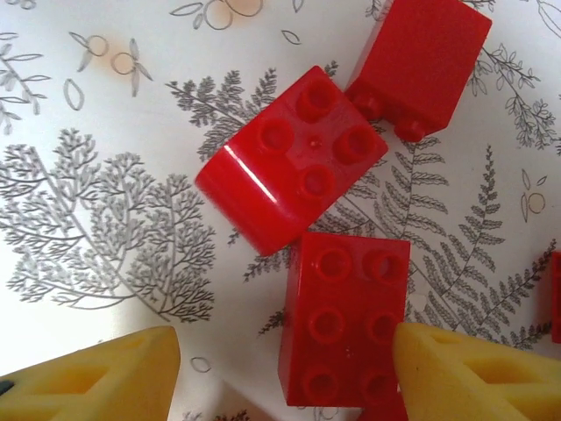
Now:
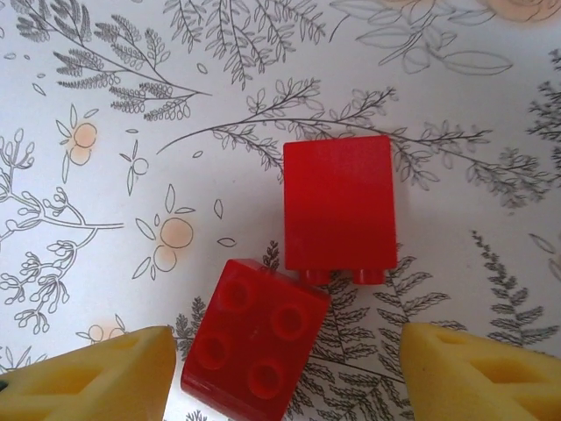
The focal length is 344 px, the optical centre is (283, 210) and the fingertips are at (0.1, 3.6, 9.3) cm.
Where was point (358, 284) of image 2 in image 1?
[396, 135]
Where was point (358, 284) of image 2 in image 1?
[395, 135]
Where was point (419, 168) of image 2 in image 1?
[478, 76]
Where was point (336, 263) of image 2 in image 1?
[399, 105]
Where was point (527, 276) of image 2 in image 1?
[504, 197]
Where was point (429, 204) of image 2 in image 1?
[470, 107]
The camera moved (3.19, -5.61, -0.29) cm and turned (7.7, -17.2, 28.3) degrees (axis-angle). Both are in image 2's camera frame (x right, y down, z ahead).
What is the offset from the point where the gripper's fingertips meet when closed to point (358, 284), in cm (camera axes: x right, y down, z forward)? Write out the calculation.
Match in image 1: (396, 135)
Lens distortion: small
Without the rotation = (396, 135) rotated by (-7.7, 17.2, -28.3) degrees = (470, 98)
Shift in y = 98 - 284 = -186 px
Pixels from centre = 98 - 210 = -112 px
Depth = (focal length * move down - pixels from centre * move ahead) / shift = (344 * (-5.61) - (-112) * (-0.29)) / (-186) = (-1929.84 - 32.48) / (-186) = -1962.32 / (-186) = 10.6 cm
Right of the camera = (x - centre x) * depth / focal length = (358 - 283) * 10.6 / 344 = 2.3 cm
Down from the camera = (y - centre y) * depth / focal length = (284 - 210) * 10.6 / 344 = 2.3 cm
Offset = (right, down, depth) - fingertips = (2.3, 2.3, 10.6) - (0.1, 3.6, 9.3) = (2.2, -1.3, 1.3) cm
Would the fingertips close on that exact spot? no
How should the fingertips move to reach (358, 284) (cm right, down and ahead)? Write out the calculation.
Match in image 1: (395, 135)
Lens distortion: small
Without the rotation = (395, 135) rotated by (-7.7, 17.2, -28.3) degrees = (469, 99)
Shift in y = 99 - 284 = -185 px
Pixels from centre = 99 - 210 = -111 px
Depth = (focal length * move down - pixels from centre * move ahead) / shift = (344 * (-5.61) - (-111) * (-0.29)) / (-185) = (-1929.84 - 32.19) / (-185) = -1962.03 / (-185) = 10.6 cm
Right of the camera = (x - centre x) * depth / focal length = (358 - 283) * 10.6 / 344 = 2.3 cm
Down from the camera = (y - centre y) * depth / focal length = (284 - 210) * 10.6 / 344 = 2.3 cm
Offset = (right, down, depth) - fingertips = (2.3, 2.3, 10.6) - (0.1, 3.6, 9.3) = (2.2, -1.3, 1.3) cm
Would the fingertips close on that exact spot? no
